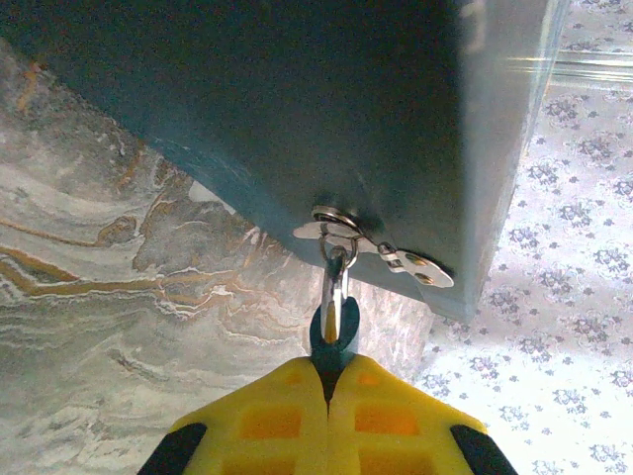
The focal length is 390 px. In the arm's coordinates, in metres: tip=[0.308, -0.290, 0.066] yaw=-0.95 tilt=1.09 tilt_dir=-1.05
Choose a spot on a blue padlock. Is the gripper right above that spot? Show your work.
Blue padlock: at (337, 334)
Spot straight below the gripper: (173, 317)
Gap right in the picture ≈ 0.004 m
Gap up in the picture ≈ 0.013 m, ignoring height (the point only appears below the landing spot because of the viewpoint)
Picture right, in the arm's axes = (cos(yaw), sin(yaw)) = (cos(-0.95), sin(-0.95)) = (0.582, -0.813)
Picture up, in the arm's axes = (-sin(yaw), cos(yaw)) = (0.813, 0.582)
Move = gap right × picture right + gap up × picture up = 0.004 × (0.582, -0.813) + 0.013 × (0.813, 0.582) = (0.013, 0.004) m
New position = tip + move = (0.308, -0.290) + (0.013, 0.004) = (0.321, -0.286) m
Distance to move = √(0.013² + 0.004²) = 0.014 m
Lined up (within 0.02 m)? 0.014 < 0.02, so yes
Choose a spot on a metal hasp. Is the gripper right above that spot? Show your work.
Metal hasp: at (341, 230)
Spot straight below the gripper: (173, 317)
Gap right in the picture ≈ 0.018 m
Gap up in the picture ≈ 0.032 m
Picture right, in the arm's axes = (cos(yaw), sin(yaw)) = (cos(-0.95), sin(-0.95)) = (0.582, -0.813)
Picture up, in the arm's axes = (-sin(yaw), cos(yaw)) = (0.813, 0.582)
Move = gap right × picture right + gap up × picture up = 0.018 × (0.582, -0.813) + 0.032 × (0.813, 0.582) = (0.036, 0.004) m
New position = tip + move = (0.308, -0.290) + (0.036, 0.004) = (0.344, -0.286) m
Distance to move = √(0.036² + 0.004²) = 0.036 m
Lined up (within 0.02 m)? 0.036 ≥ 0.02, so no
